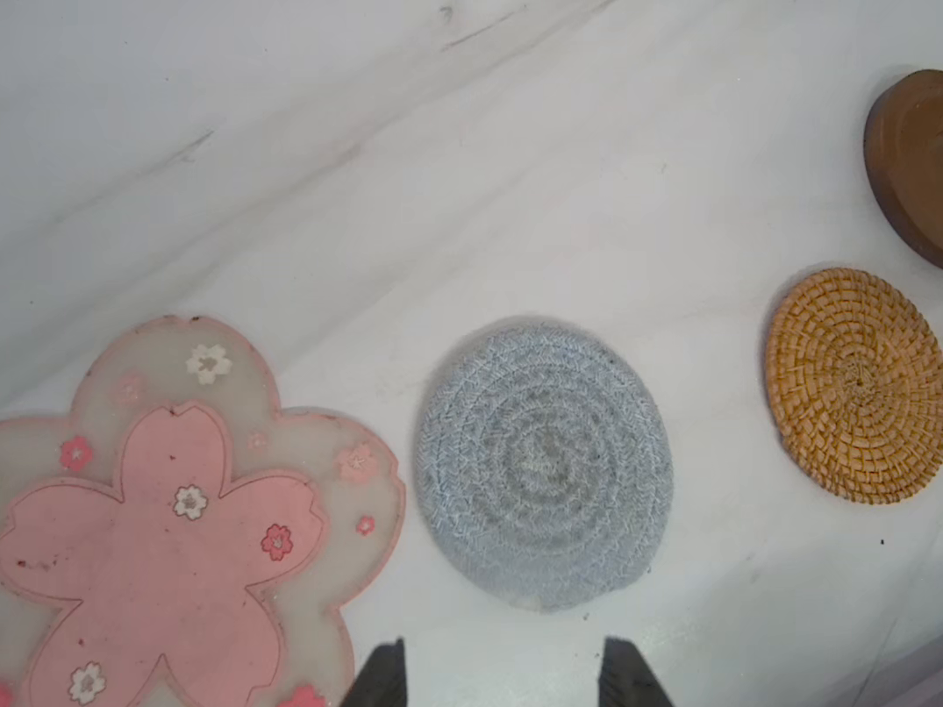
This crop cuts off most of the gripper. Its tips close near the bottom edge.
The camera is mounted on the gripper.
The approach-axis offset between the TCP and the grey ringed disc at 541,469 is 4.9 inches.
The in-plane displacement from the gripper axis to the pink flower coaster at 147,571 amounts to 4.7 inches to the left and 2.5 inches down.
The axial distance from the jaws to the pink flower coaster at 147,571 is 3.2 inches.
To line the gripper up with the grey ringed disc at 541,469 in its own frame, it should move 0.5 inches to the right and 2.3 inches down.
